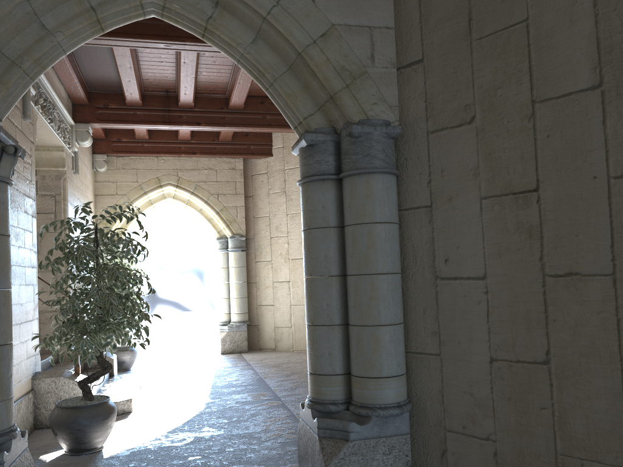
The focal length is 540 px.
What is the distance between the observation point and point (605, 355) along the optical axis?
193 centimetres

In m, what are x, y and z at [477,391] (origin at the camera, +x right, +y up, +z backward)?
(0.71, -0.57, -2.30)

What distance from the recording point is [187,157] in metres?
7.97

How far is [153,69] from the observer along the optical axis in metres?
5.69

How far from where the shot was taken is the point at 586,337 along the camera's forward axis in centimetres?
198

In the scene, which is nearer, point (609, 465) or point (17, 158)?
point (609, 465)

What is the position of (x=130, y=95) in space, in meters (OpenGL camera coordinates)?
(-1.99, 1.79, -5.93)

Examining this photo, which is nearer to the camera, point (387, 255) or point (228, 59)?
point (387, 255)

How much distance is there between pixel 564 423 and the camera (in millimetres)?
2034

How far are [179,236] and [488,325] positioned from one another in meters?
8.13

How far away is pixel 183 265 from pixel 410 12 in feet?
25.6

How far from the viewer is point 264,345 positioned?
8.21 meters

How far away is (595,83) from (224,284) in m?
6.73

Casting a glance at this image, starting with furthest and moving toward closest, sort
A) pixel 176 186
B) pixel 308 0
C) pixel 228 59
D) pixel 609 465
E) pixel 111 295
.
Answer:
pixel 176 186
pixel 228 59
pixel 111 295
pixel 308 0
pixel 609 465

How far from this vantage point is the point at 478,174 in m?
2.30

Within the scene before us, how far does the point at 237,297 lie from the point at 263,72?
5.74 metres

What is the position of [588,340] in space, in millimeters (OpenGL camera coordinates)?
(1011, -301, -1971)

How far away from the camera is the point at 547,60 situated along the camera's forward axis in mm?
2075

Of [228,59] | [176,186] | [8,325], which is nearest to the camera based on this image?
[8,325]

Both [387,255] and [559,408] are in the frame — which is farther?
[387,255]

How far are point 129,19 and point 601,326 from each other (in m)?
2.37

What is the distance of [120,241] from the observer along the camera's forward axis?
3.42m

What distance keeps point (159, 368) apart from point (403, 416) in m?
5.08
